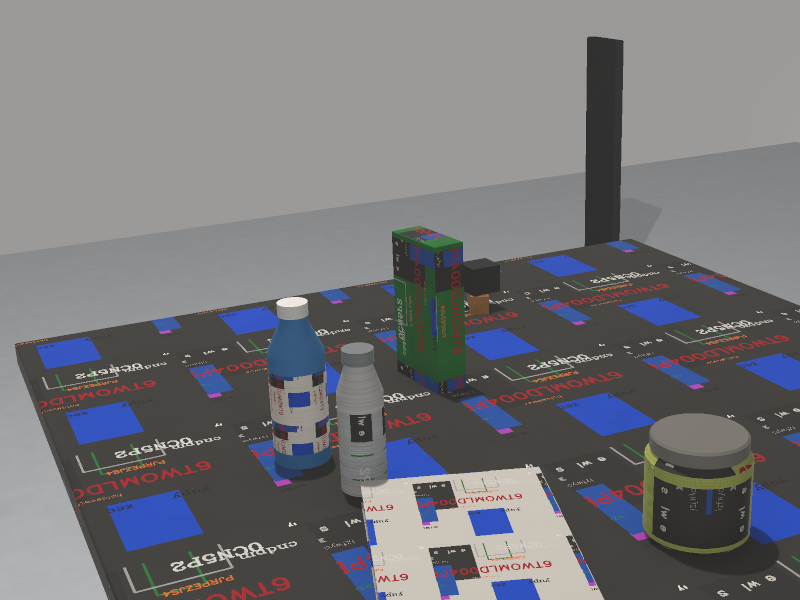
Input: Can you estimate how far the jar at [698, 484] is from the block at [481, 277]? Use cm. Return JSON.
Output: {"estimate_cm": 64.6}
Input: Find which of the bottle at [360, 419] and the block at [481, 277] lies farther from the camera. Return JSON.
Output: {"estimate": "block"}
Input: From the camera, how far is the jar? Use cm. Return JSON.
Output: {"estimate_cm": 94.6}
